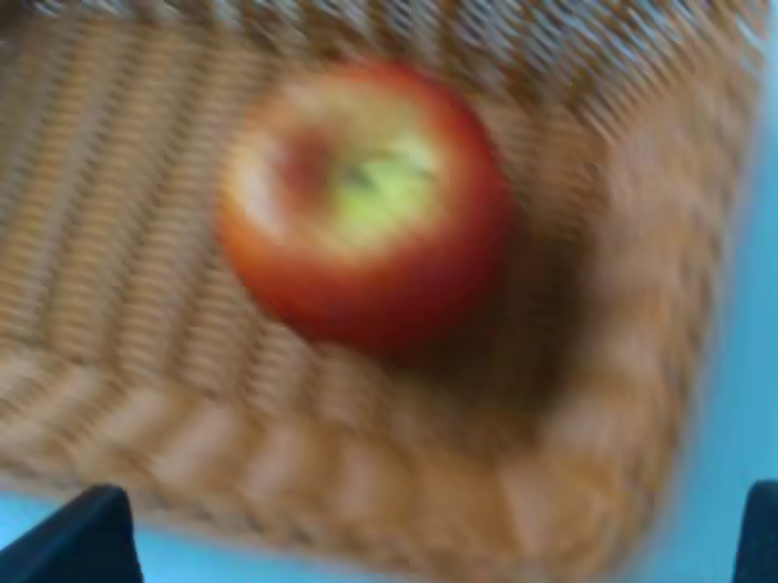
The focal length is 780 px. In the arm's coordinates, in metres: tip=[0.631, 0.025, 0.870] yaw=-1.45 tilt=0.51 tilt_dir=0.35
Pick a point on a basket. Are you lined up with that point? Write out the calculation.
Basket: pixel (501, 463)
Where the gripper would land: (457, 442)
Offset right in the picture ≈ 0.014 m
Offset up in the picture ≈ -0.007 m
Picture right, in the arm's axes = (cos(yaw), sin(yaw)) = (cos(-1.45), sin(-1.45)) = (0.121, -0.993)
Picture up, in the arm's axes = (-sin(yaw), cos(yaw)) = (0.993, 0.121)
Move = offset right × picture right + offset up × picture up = 0.014 × (0.121, -0.993) + (-0.007) × (0.993, 0.121) = (-0.005, -0.015) m
New position = tip + move = (0.631, 0.025) + (-0.005, -0.015) = (0.626, 0.010) m
Distance to move = √((-0.005)² + (-0.015)²) = 0.016 m
Lined up (within 0.02 m)? 0.016 < 0.02, so yes
